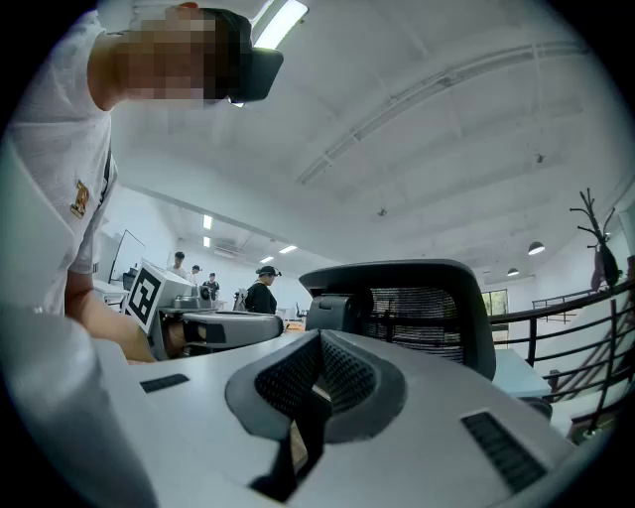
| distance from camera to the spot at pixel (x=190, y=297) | 17.9 cm |
